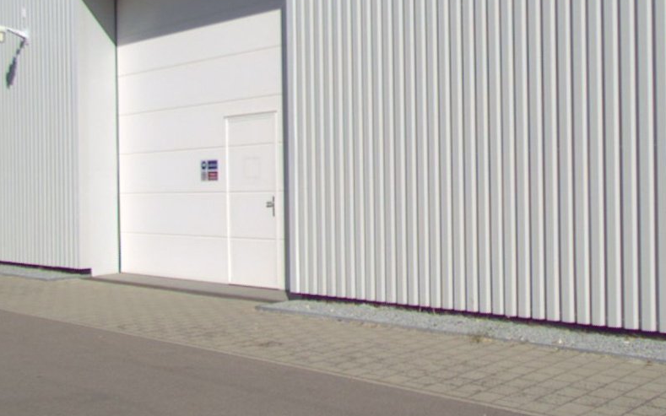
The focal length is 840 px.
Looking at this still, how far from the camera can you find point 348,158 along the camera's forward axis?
9.03m

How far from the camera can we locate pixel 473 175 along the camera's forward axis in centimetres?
780

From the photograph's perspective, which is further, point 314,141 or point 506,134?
point 314,141

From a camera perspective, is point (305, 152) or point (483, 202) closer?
point (483, 202)

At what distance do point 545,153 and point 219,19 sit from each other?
19.7 feet

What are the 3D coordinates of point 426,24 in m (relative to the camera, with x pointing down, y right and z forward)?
(-1.76, 0.93, 8.20)

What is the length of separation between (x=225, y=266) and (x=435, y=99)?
4.75 meters

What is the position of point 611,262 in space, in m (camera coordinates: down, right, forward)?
(0.43, 2.32, 6.83)

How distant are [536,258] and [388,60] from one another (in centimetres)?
257

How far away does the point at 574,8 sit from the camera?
697cm

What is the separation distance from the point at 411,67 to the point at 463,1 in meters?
0.86

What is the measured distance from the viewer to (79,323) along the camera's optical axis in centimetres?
917

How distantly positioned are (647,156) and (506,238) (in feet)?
5.05

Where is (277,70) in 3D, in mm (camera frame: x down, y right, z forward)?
(-1715, -694, 10847)

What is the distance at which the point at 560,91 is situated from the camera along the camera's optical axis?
714 centimetres

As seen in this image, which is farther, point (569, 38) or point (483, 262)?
point (483, 262)

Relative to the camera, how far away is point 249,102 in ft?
37.1

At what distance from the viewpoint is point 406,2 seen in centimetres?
832

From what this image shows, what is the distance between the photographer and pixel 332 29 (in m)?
9.17

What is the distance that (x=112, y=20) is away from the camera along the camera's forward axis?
13.8 m

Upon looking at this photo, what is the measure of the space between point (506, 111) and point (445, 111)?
73 cm

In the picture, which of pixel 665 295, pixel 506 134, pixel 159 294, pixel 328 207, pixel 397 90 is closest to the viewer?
pixel 665 295

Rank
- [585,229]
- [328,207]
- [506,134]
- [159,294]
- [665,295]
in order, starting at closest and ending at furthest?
[665,295] < [585,229] < [506,134] < [328,207] < [159,294]
